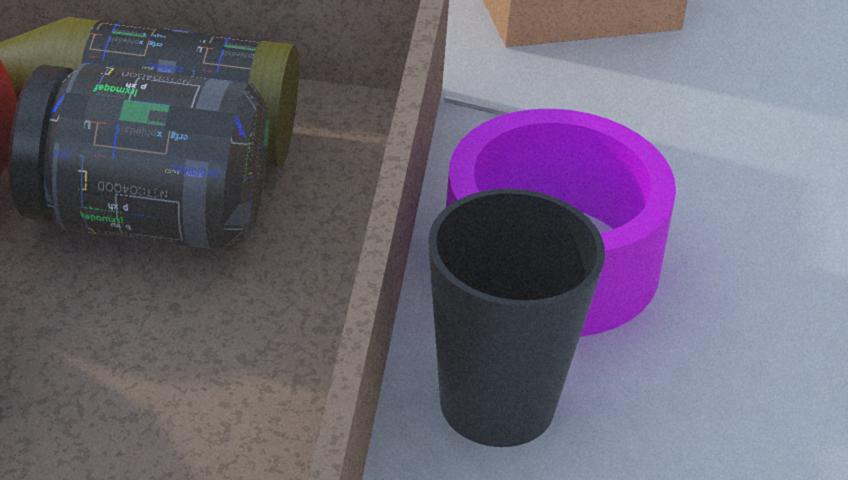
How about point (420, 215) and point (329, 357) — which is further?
point (420, 215)

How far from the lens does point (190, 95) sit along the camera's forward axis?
2.436 ft

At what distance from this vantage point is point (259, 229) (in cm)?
79.8

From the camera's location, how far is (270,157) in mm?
808

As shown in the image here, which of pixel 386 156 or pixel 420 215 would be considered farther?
pixel 420 215

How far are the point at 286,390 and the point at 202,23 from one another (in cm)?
22.6

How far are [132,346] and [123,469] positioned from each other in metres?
0.067

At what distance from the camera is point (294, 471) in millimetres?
693

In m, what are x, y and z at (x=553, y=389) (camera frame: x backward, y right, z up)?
(-0.697, 0.050, -0.058)

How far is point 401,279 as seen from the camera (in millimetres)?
772

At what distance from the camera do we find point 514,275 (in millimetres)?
718

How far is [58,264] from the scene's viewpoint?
30.45 inches

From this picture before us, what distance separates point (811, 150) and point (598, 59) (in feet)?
0.392

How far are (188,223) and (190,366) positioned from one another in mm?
59

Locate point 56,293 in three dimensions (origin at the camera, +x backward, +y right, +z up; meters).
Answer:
(-0.760, -0.155, -0.023)

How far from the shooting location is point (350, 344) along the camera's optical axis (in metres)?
0.645

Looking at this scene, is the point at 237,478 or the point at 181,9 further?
the point at 181,9
